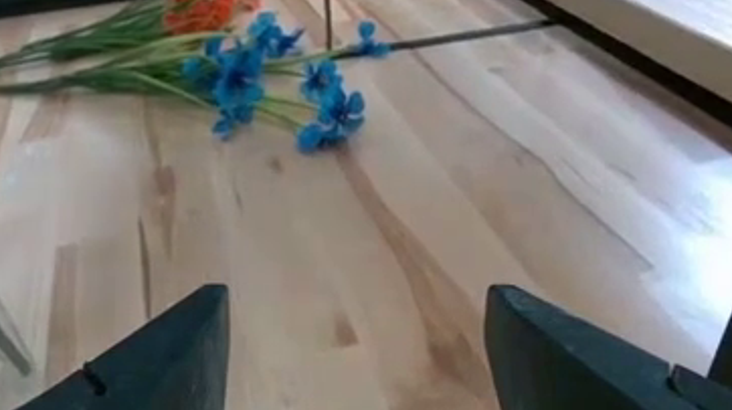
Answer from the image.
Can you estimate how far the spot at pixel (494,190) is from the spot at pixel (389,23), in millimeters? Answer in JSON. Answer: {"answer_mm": 262}
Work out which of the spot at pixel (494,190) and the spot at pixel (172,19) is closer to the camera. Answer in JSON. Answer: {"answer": "spot at pixel (494,190)"}
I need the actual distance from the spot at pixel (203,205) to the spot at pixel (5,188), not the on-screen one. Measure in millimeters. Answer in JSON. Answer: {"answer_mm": 126}
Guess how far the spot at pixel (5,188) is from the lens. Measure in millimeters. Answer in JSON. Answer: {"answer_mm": 375}
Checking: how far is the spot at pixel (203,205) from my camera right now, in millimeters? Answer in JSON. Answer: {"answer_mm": 360}
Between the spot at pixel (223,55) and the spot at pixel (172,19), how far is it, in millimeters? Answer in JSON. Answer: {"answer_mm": 130}
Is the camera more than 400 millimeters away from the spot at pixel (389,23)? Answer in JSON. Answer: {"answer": true}
